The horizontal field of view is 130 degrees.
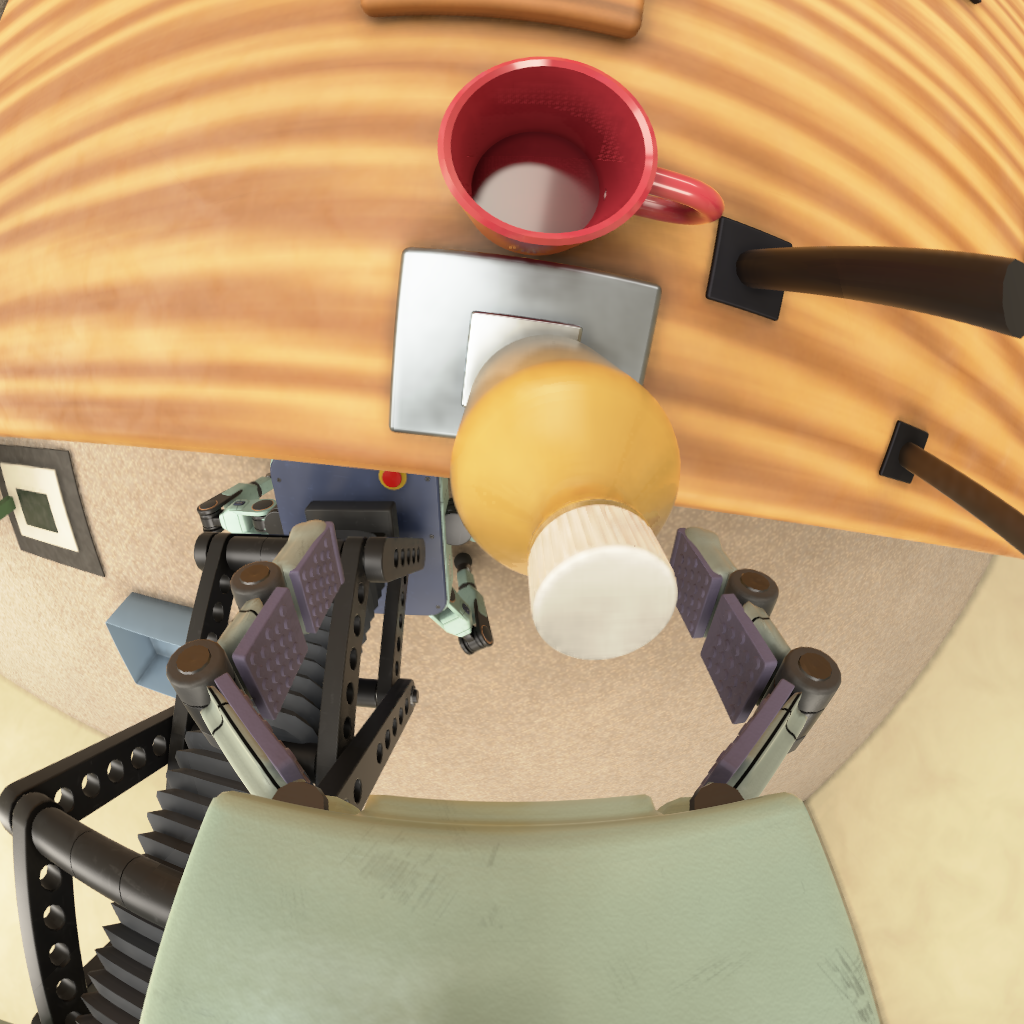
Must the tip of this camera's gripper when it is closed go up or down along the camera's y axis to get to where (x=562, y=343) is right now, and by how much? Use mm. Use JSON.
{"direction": "up", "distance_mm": 74}

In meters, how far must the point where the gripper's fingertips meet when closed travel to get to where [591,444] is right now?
0.049

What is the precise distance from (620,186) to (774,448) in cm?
16.6

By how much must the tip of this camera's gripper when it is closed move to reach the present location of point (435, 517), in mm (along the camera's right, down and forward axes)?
(-128, -4, 622)

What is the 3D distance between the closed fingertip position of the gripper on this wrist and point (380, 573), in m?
0.369

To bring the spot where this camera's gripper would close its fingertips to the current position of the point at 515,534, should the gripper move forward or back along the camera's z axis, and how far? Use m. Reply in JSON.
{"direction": "back", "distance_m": 0.025}

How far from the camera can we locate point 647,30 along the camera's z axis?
0.121 m

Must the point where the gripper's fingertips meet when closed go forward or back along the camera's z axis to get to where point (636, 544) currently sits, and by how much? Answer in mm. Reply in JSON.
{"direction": "back", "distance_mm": 64}

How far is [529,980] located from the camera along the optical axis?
2.6cm

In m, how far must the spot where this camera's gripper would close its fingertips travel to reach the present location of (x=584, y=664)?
1.313

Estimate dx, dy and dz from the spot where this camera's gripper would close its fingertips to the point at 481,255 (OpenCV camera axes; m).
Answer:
(-0.011, -0.125, 0.036)

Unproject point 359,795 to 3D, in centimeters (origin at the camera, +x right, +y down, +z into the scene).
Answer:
(-14.1, 26.1, 34.5)

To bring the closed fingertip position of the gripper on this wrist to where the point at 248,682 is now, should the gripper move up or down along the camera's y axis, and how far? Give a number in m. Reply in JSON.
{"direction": "down", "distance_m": 0.024}

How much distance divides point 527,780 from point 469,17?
2.096m

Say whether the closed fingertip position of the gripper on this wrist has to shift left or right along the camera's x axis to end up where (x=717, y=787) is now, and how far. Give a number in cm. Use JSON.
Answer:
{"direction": "right", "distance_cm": 2.9}

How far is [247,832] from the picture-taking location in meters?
0.037

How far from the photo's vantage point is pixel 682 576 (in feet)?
0.427

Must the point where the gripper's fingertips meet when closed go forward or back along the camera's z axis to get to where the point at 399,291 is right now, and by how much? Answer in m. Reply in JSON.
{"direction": "forward", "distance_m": 0.042}

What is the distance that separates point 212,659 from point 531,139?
0.218m

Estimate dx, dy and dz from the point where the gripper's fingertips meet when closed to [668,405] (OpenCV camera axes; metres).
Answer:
(0.081, -0.067, 0.076)
